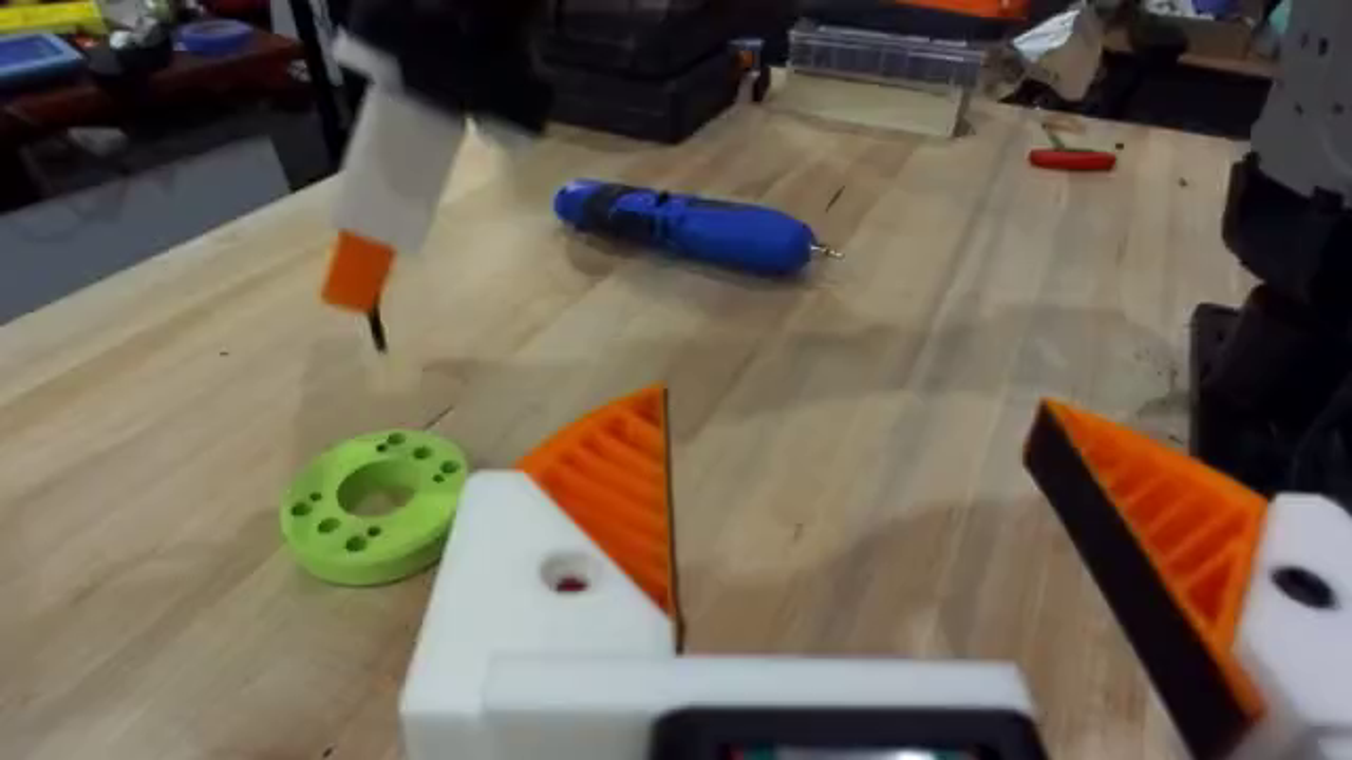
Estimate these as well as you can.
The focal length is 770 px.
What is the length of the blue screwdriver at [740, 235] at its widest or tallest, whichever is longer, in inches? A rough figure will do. around 9 inches
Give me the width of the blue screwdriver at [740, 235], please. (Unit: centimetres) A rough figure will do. around 4 centimetres
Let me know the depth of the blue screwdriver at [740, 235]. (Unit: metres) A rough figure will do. around 0.55 metres
